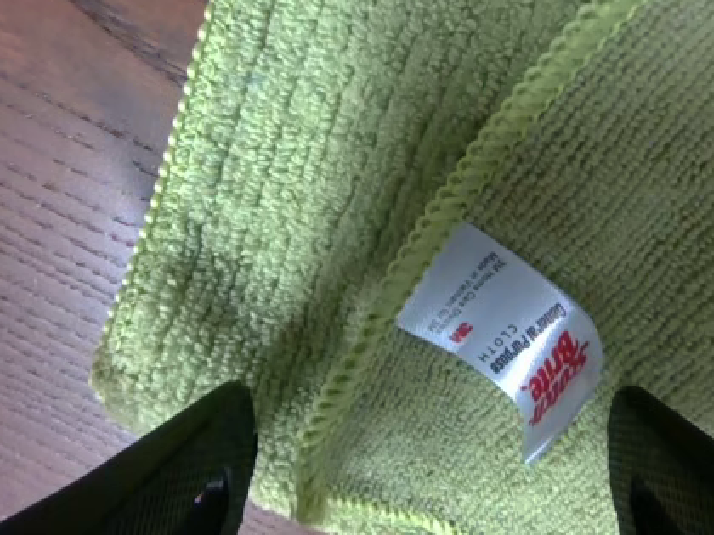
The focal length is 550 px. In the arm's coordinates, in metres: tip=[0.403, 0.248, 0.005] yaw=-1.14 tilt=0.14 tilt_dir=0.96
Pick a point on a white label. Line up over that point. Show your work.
White label: at (509, 340)
Where the gripper would land: (428, 402)
Error right in the image ≈ 0.014 m
Error up in the image ≈ 0.018 m
Image right, in the arm's axes = (cos(yaw), sin(yaw)) = (cos(-1.14), sin(-1.14)) = (0.418, -0.909)
Image up, in the arm's axes = (-sin(yaw), cos(yaw)) = (0.909, 0.418)
Move = error right × image right + error up × image up = 0.014 × (0.418, -0.909) + 0.018 × (0.909, 0.418) = (0.022, -0.005) m
Target = tip + move = (0.403, 0.248) + (0.022, -0.005) = (0.425, 0.243) m
Length of the move = √(0.022² + (-0.005)²) = 0.023 m
Lined up before the move (within 0.02 m)? 0.023 ≥ 0.02, so no
